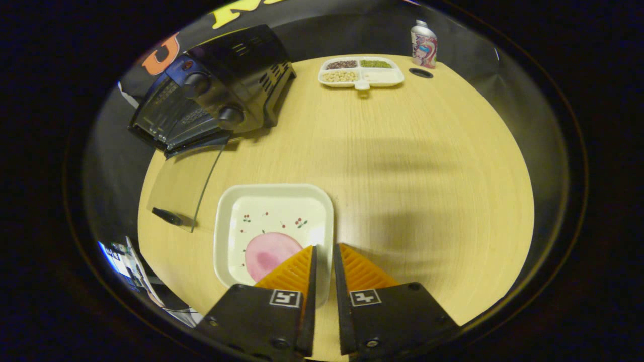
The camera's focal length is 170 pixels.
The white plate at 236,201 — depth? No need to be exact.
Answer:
Roughly 7 inches.
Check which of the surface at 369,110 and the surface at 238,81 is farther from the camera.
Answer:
Looks like the surface at 369,110.
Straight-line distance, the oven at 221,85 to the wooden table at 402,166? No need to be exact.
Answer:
Roughly 9 inches.
